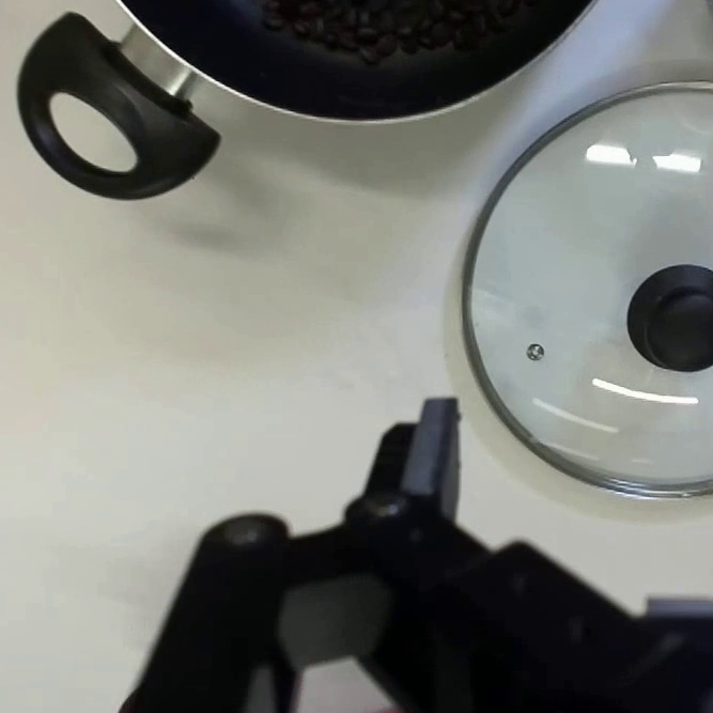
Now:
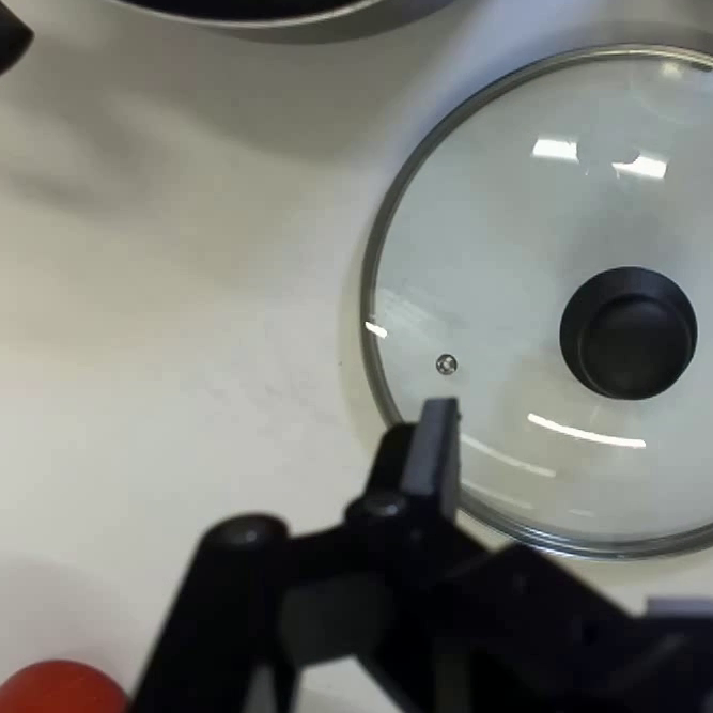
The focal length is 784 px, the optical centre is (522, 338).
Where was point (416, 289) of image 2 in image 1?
[506, 290]
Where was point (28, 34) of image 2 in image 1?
[217, 137]
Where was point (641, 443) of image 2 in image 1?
[695, 400]
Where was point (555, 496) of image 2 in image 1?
[628, 450]
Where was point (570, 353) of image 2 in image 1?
[636, 337]
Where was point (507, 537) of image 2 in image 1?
[590, 485]
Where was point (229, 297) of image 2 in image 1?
[354, 309]
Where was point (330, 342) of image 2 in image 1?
[438, 338]
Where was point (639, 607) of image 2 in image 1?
[702, 535]
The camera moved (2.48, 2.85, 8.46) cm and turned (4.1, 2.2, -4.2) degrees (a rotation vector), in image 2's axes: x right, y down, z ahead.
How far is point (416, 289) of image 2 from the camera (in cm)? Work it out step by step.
Same point in image 1: (506, 290)
Lens distortion: small
Corrected for the turn = (506, 290) rotated by (-4.1, -2.2, 4.2) degrees = (477, 344)
Shift in x = 477 - 416 = 61 px
Pixels from centre = 477 - 522 = -45 px
Depth = (focal length · move right - pixels from centre · move ahead) / shift = (784 · 2.48 - (-45) · 8.46) / 61 = (1944.32 - (-380.7)) / 61 = 2325.02 / 61 = 38.1 cm
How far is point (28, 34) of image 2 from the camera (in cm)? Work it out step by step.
Same point in image 1: (217, 137)
Lens distortion: small
Corrected for the turn = (217, 137) rotated by (-4.1, -2.2, 4.2) degrees = (201, 170)
Shift in x = 201 - 28 = 173 px
Pixels from centre = 201 - 522 = -321 px
Depth = (focal length · move right - pixels from centre · move ahead) / shift = (784 · 2.48 - (-321) · 8.46) / 173 = (1944.32 - (-2715.66)) / 173 = 4659.98 / 173 = 26.9 cm
